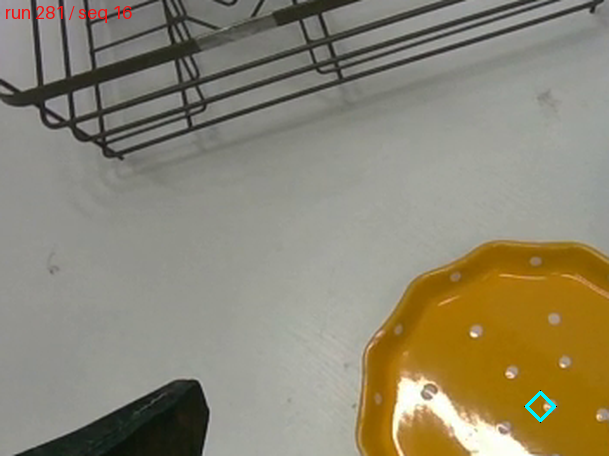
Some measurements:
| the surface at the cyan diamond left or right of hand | Right |
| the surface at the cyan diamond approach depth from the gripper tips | 12.1 cm |
